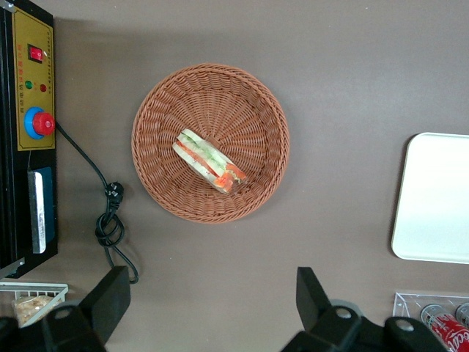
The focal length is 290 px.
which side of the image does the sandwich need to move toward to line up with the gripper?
Right.
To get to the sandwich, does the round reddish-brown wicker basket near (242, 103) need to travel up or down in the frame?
Down.
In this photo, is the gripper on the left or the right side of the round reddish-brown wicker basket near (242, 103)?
Left.
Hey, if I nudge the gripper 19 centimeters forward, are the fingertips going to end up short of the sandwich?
Yep.
